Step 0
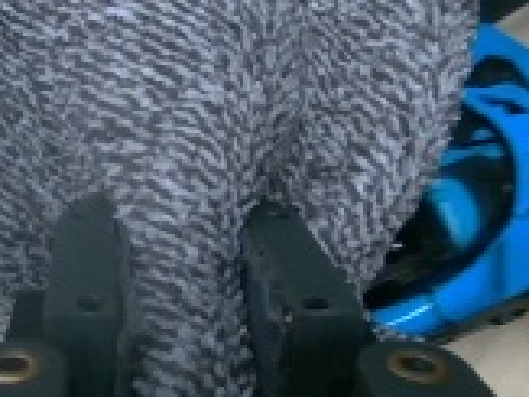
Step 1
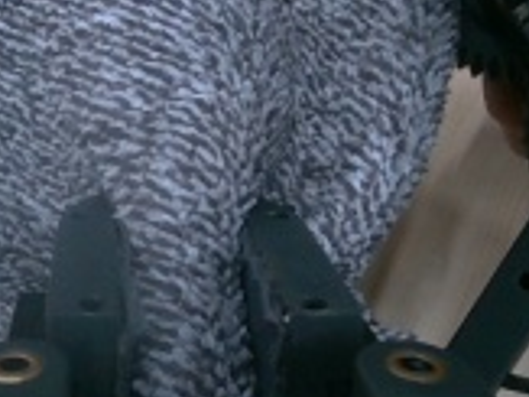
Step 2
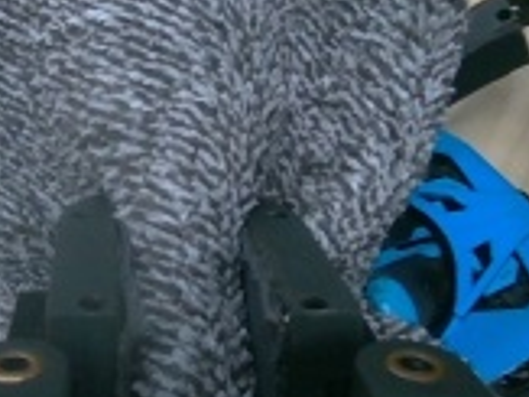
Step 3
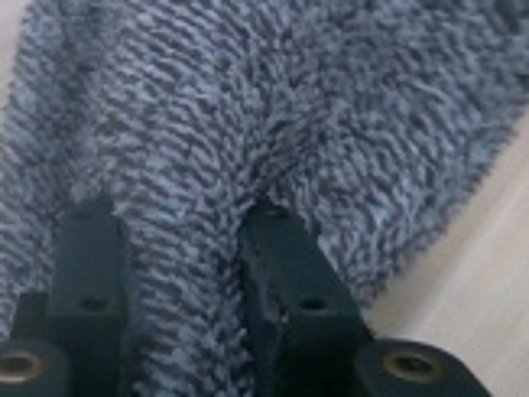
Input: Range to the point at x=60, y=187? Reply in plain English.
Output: I'd say 0.097 metres.
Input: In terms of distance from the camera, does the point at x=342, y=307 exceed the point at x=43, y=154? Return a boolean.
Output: False
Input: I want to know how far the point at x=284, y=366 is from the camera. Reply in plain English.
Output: It's about 0.073 metres away.
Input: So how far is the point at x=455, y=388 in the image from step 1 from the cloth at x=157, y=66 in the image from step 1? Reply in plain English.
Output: It's about 0.049 metres.
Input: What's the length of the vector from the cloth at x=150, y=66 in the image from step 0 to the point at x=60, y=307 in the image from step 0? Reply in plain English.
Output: They're about 0.033 metres apart.
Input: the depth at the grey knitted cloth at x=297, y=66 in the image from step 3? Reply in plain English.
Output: 0.096 metres.
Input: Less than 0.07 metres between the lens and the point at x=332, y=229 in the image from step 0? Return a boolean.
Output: False
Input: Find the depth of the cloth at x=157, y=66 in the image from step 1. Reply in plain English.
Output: Roughly 0.088 metres from the viewpoint.
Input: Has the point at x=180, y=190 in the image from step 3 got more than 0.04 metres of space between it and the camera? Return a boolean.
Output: True
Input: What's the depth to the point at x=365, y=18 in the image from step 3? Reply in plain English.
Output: Somewhere near 0.101 metres.
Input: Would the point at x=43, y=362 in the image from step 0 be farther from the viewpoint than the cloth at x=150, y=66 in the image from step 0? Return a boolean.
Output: False
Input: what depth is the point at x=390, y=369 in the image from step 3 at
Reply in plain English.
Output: The point at x=390, y=369 in the image from step 3 sits about 0.071 metres away.
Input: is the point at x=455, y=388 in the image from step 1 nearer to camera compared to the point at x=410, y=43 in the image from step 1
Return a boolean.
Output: True
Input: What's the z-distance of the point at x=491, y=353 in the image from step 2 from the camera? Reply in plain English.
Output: 0.146 metres from the camera.
